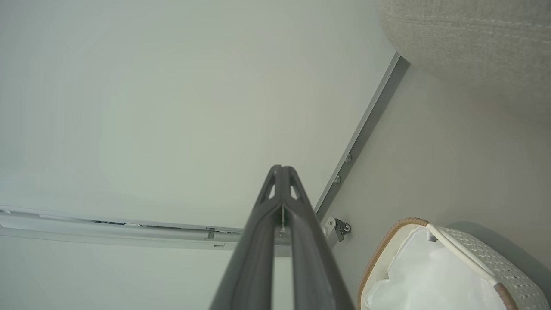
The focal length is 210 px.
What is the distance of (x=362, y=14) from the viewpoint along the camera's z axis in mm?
513

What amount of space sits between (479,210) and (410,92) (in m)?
0.356

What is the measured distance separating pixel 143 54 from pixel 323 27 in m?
0.445

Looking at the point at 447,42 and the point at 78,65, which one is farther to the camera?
the point at 78,65

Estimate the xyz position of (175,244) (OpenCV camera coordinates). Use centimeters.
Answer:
(-34.3, 30.9, 71.8)

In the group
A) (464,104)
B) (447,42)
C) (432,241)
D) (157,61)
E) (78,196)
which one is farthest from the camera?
(78,196)

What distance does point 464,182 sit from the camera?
0.431 m

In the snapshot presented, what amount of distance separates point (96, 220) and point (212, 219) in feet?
1.372

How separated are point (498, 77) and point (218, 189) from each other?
740 mm

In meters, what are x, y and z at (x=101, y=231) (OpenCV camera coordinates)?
(-0.588, 0.262, 0.693)

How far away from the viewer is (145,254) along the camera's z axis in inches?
26.26

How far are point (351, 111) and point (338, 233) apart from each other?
16.58 inches

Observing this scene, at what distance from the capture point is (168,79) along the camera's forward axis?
540 millimetres

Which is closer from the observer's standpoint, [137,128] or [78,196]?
[137,128]

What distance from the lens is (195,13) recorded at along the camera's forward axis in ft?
1.554

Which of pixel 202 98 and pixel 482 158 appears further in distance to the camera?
pixel 202 98

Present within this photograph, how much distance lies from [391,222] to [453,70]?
1.605 feet

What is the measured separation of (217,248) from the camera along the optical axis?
2.471ft

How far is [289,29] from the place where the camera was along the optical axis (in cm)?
51.5

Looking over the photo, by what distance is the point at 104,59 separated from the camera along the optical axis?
48.7 centimetres

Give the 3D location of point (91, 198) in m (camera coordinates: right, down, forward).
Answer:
(-0.625, 0.150, 0.699)

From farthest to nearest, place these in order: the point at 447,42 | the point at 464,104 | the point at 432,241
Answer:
the point at 464,104 > the point at 432,241 > the point at 447,42

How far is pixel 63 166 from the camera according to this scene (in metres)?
0.616
